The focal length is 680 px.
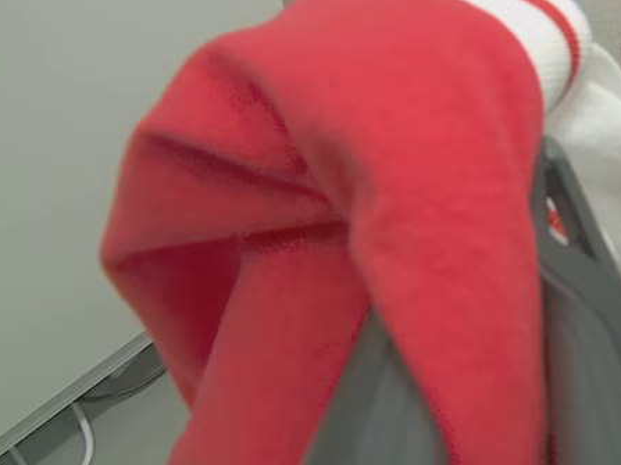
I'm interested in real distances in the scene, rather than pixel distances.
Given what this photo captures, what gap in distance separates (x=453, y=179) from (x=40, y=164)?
2.083 ft

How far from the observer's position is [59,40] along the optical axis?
621 mm

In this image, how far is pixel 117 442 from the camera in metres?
0.82

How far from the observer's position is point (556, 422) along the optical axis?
0.215 ft

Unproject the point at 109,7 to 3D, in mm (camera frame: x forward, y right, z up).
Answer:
(631, -170, 195)

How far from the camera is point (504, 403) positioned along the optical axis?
0.07 metres

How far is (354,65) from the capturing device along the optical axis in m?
0.09

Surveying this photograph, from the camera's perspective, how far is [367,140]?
0.08m

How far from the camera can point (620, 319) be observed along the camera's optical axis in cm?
6.7

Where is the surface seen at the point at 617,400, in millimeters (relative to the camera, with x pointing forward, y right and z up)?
(60, 28, -16)

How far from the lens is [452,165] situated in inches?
3.01

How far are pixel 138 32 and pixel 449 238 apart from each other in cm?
63.2

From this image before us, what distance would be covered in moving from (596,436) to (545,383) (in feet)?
0.04

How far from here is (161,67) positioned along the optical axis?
68.3 centimetres

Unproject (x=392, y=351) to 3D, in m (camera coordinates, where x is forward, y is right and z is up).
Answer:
(0.073, 0.009, -0.012)
